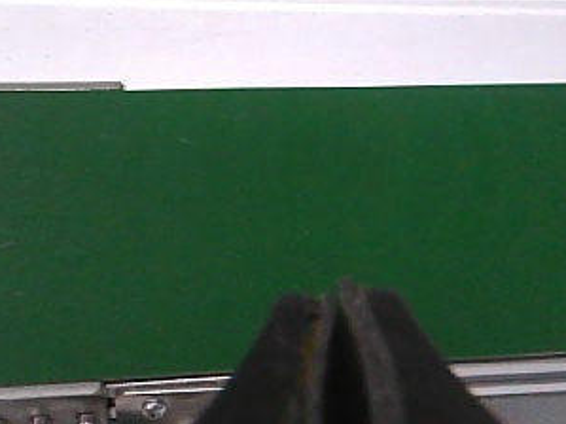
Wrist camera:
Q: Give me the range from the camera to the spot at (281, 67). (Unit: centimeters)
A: 54.1 cm
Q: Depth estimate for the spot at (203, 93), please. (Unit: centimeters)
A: 41.6 cm
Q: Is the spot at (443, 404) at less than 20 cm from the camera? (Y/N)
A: Y
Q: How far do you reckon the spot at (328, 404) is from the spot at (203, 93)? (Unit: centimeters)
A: 32.7 cm
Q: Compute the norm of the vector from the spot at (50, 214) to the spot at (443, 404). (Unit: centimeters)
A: 29.5 cm
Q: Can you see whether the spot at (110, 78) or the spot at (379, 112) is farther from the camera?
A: the spot at (110, 78)
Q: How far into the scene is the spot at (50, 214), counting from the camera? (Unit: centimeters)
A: 36.3 cm
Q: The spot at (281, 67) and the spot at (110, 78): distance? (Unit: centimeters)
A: 9.8 cm
